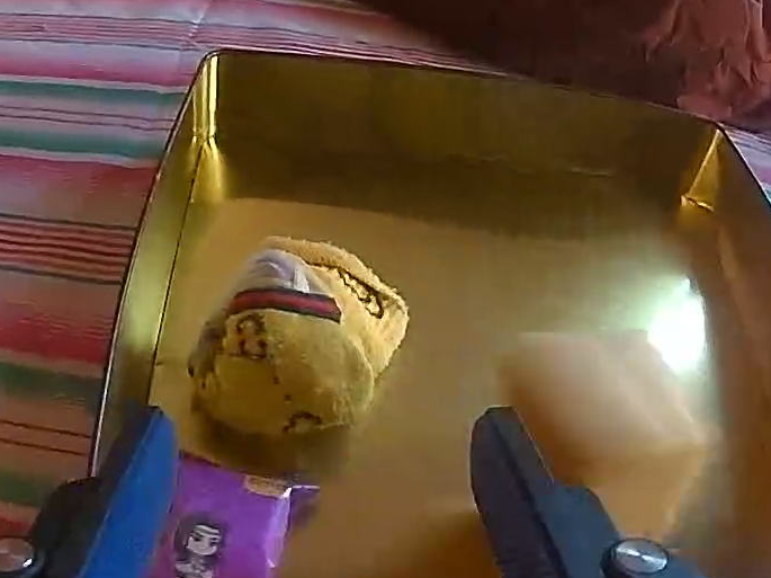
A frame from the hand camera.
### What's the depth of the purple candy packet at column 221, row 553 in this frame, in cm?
Roughly 18.0 cm.

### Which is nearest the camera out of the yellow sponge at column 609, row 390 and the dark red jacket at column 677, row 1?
The yellow sponge is nearer.

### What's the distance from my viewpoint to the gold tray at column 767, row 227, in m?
Depth: 0.286 m.

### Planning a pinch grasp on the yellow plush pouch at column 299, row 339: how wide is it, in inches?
My estimate is 2.2 in.

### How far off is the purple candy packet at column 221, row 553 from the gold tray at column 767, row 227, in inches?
11.1 in or so.

